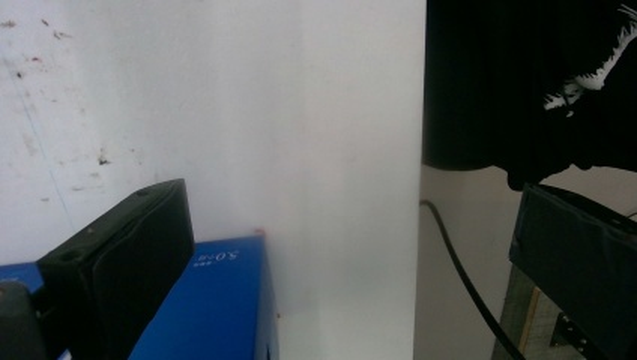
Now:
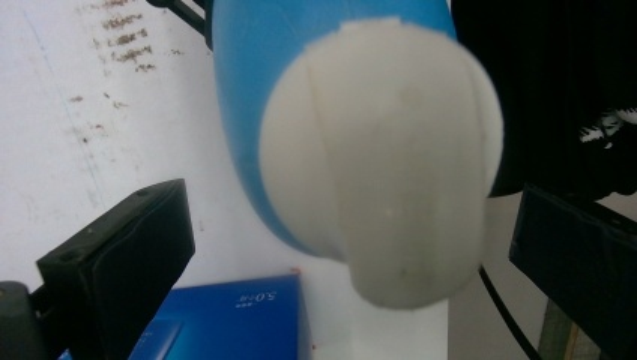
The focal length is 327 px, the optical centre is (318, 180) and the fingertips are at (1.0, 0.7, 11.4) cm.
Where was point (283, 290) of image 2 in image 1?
[246, 251]
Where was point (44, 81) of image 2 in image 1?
out of view
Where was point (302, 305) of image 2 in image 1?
[266, 270]
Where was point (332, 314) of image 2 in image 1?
[299, 279]
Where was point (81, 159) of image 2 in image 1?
[15, 98]
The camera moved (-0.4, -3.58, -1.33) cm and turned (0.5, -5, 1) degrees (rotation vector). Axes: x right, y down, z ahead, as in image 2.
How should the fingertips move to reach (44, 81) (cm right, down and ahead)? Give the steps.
Match in image 1: out of view, so can't triangulate
Depth ~ 24.0 cm
Right of the camera ~ -20.4 cm
Down from the camera ~ -7.3 cm
Offset = (right, down, depth) - fingertips = (-20.4, -7.3, 24.0) - (1.0, 0.7, 11.4) = (-21.4, -8.0, 12.6) cm
Would the fingertips close on that exact spot? no
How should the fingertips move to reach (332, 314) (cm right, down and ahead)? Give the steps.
Match in image 1: (299, 279)
Lens distortion: small
With the camera's turn undone = (299, 279) rotated by (-0.5, 5, -1) degrees = (329, 282)
Shift in y = 282 - 314 = -32 px
Pixels from centre = 282 - 180 = 102 px
Depth = (focal length * move down - pixels from centre * move ahead) / shift = (327 * (-3.58) - 102 * (-1.33)) / (-32) = (-1170.66 - (-135.66)) / (-32) = -1035 / (-32) = 32.3 cm
Right of the camera = (x - centre x) * depth / focal length = (332 - 318) * 32.3 / 327 = 1.4 cm
Down from the camera = (y - centre y) * depth / focal length = (314 - 180) * 32.3 / 327 = 13.2 cm
Offset = (right, down, depth) - fingertips = (1.4, 13.2, 32.3) - (1.0, 0.7, 11.4) = (0.4, 12.5, 20.9) cm
Would the fingertips close on that exact spot? no
